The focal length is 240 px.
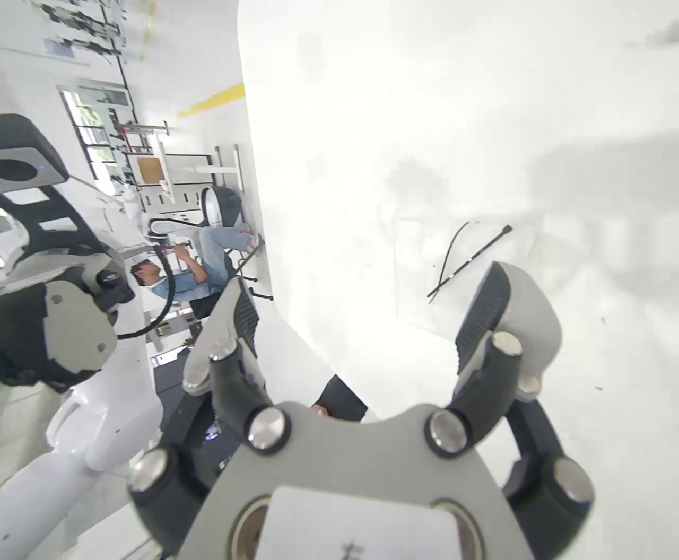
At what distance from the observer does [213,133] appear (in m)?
2.769

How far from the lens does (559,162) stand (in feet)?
0.455

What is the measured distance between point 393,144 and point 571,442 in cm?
27.2

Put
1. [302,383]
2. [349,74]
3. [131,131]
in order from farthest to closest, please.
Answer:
1. [131,131]
2. [302,383]
3. [349,74]

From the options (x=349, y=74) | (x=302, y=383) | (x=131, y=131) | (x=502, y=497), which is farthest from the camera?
(x=131, y=131)

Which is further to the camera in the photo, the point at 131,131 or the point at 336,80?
the point at 131,131

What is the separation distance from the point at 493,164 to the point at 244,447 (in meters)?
0.197

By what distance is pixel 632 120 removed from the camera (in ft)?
0.377

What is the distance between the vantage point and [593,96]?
12.3 cm

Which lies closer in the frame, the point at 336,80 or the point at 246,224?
the point at 336,80

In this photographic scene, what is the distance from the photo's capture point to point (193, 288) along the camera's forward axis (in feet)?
7.583

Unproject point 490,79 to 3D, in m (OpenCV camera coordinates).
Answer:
(0.085, -0.119, 0.154)

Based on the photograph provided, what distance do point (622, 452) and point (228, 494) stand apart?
0.746 feet

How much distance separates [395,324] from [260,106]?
0.419m

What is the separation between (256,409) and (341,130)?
283 mm

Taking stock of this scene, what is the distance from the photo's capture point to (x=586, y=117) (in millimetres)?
126

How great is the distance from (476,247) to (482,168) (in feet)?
0.190

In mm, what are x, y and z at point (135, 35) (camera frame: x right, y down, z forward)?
(-3886, -3914, 4056)

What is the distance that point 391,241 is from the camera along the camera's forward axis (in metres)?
0.252

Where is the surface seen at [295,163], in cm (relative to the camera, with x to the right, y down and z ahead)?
(-9.9, -15.3, 36.4)

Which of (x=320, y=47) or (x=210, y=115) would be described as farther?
(x=210, y=115)

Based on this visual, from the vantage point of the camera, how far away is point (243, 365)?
0.077 metres

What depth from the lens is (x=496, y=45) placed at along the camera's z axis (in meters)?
0.148
